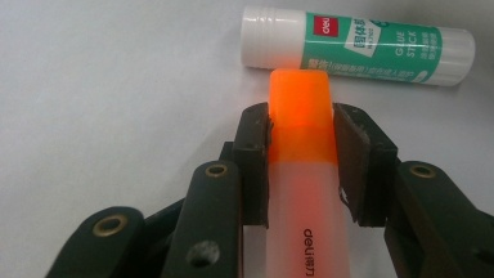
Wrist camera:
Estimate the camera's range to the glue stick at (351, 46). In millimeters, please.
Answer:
roughly 113 millimetres
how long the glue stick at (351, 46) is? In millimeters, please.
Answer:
roughly 97 millimetres
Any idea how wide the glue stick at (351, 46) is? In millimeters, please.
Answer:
roughly 24 millimetres
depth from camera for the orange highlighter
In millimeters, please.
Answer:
roughly 73 millimetres
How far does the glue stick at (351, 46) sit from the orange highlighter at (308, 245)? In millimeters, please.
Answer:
roughly 78 millimetres
